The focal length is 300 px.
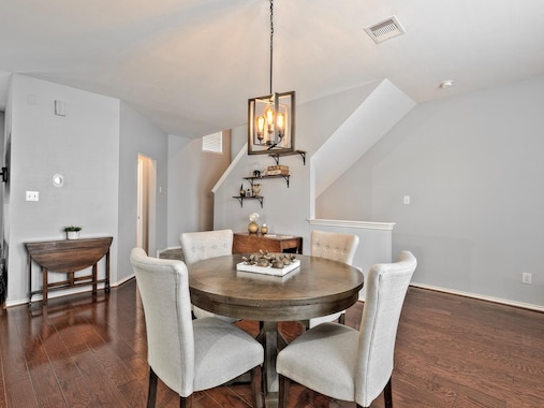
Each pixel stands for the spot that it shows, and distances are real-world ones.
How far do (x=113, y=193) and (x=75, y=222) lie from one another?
55 cm

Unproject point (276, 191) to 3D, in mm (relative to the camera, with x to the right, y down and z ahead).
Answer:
(64, -188, 4455)

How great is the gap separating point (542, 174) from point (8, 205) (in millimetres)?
5995

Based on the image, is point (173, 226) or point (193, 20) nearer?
point (193, 20)

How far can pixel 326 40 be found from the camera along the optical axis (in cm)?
250

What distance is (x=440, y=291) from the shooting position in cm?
387

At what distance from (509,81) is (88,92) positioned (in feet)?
16.3

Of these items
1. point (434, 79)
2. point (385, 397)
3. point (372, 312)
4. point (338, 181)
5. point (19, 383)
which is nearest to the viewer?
point (372, 312)

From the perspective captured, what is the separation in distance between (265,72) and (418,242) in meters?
2.97

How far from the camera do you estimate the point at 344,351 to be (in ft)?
4.74

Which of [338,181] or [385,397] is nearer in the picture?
[385,397]

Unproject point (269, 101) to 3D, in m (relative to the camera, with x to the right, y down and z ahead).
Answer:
(-0.01, -0.70, 2.02)

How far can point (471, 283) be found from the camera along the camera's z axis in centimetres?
365

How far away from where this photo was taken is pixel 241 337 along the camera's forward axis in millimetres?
1592

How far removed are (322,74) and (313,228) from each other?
6.16 feet

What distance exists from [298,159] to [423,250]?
6.86ft

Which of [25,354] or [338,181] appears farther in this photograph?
[338,181]

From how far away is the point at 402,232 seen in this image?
4.22m

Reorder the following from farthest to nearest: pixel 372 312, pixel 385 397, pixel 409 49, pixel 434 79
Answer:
pixel 434 79 → pixel 409 49 → pixel 385 397 → pixel 372 312

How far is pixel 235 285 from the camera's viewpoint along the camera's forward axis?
1.59m

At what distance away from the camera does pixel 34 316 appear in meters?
2.96

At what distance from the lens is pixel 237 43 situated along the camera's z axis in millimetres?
2560

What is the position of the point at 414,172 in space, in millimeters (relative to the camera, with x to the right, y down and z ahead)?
(1957, -437, 4081)
